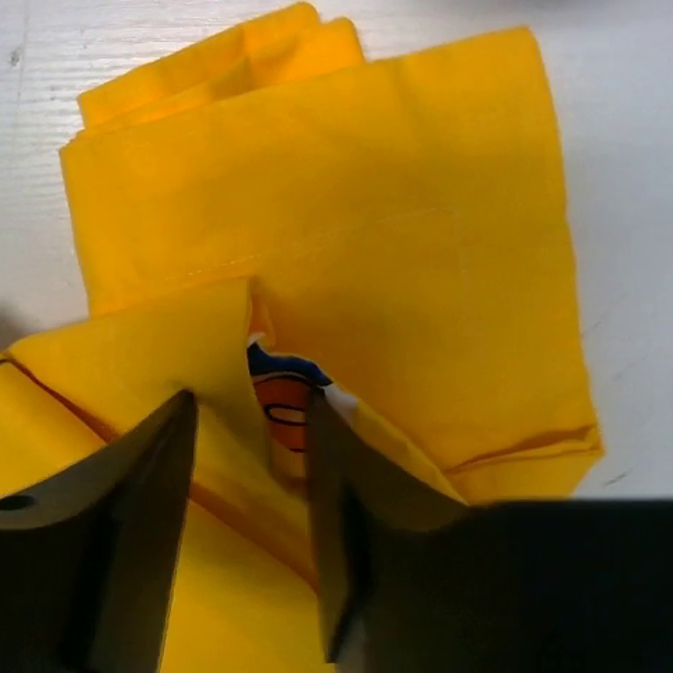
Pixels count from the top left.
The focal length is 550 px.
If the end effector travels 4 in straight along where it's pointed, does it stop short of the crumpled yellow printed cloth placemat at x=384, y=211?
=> nope
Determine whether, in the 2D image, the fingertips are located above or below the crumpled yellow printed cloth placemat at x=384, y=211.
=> below
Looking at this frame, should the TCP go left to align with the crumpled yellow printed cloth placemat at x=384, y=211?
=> nope
